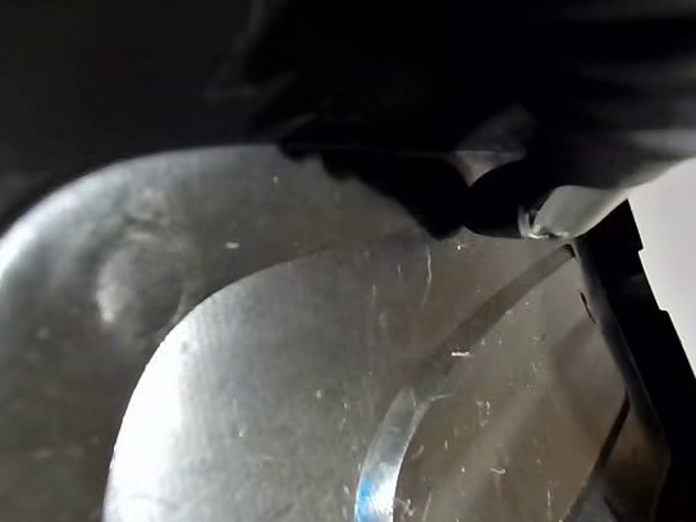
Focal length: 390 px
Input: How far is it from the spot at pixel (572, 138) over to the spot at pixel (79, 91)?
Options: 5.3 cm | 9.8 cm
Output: 9.8 cm
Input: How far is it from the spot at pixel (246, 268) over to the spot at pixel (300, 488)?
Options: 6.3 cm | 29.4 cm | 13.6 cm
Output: 6.3 cm
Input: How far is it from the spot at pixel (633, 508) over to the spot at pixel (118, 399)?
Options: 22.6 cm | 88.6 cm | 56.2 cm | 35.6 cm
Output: 22.6 cm
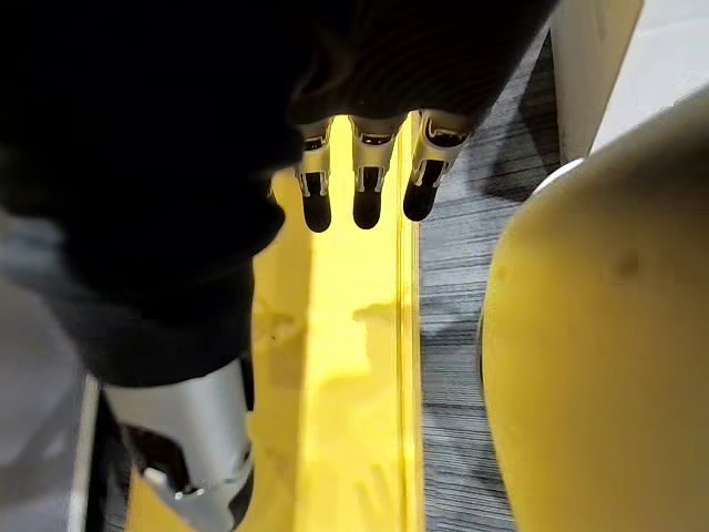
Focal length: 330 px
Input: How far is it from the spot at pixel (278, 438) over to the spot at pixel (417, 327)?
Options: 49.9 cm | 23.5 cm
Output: 23.5 cm
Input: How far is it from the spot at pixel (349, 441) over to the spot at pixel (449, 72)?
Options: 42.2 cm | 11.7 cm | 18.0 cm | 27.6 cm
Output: 42.2 cm
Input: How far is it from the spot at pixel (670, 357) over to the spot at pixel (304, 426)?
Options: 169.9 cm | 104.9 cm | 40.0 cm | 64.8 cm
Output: 40.0 cm
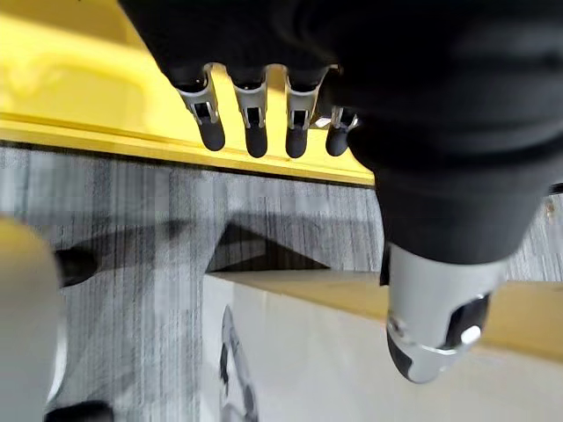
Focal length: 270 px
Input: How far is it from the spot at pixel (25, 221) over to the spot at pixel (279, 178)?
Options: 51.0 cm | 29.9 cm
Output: 51.0 cm
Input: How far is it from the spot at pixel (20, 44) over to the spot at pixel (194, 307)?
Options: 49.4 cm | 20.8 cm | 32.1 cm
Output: 49.4 cm
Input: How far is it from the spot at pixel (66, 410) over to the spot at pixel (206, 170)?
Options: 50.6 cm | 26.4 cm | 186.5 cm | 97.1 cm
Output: 50.6 cm
